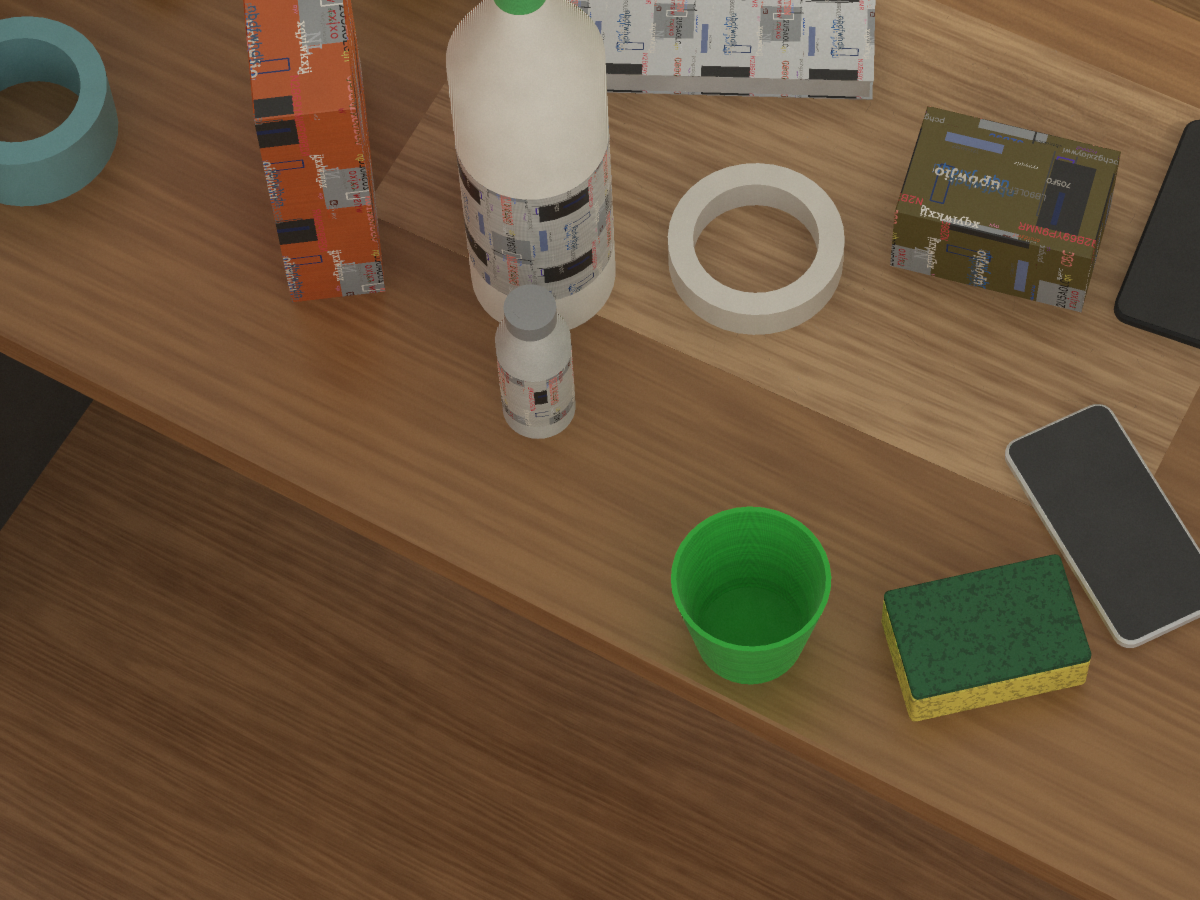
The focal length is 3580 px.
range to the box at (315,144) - 2.0 meters
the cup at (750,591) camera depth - 2.1 meters
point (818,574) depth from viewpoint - 2.0 meters
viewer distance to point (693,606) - 2.0 meters
